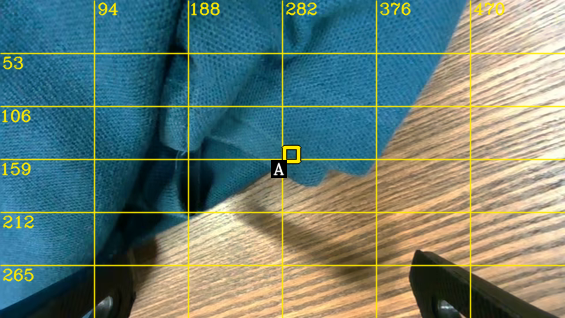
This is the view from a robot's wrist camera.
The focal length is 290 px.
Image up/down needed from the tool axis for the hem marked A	up
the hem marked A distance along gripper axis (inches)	0.4
